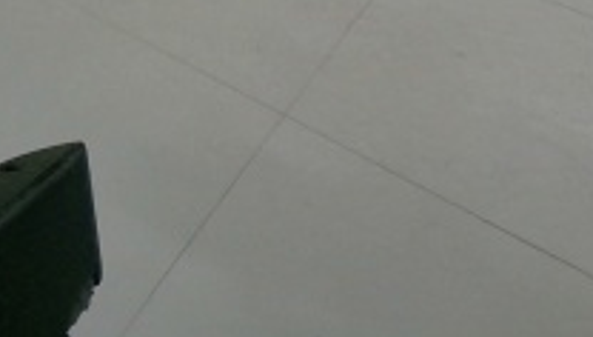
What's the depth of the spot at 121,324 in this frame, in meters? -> ~0.196 meters
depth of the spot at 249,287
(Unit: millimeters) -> ~196 millimeters
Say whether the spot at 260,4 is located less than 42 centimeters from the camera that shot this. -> yes
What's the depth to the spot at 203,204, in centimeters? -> ~21.0 centimeters
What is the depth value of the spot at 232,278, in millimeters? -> ~198 millimeters
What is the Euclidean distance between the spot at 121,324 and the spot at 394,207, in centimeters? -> ~9.2 centimeters
